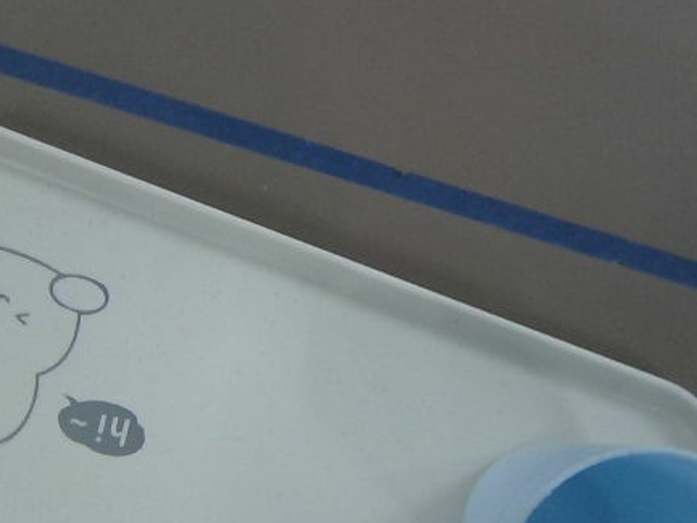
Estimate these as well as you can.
From the look of it, the spot at column 436, row 391 is 25.1 cm from the camera.
From the look of it, the spot at column 397, row 168 is 26.3 cm from the camera.
From the look of it, the spot at column 386, row 71 is 26.7 cm from the camera.
From the look of it, the spot at column 257, row 63 is 26.6 cm from the camera.
From the look of it, the spot at column 376, row 444 is 24.8 cm from the camera.
From the look of it, the spot at column 471, row 247 is 26.1 cm from the camera.
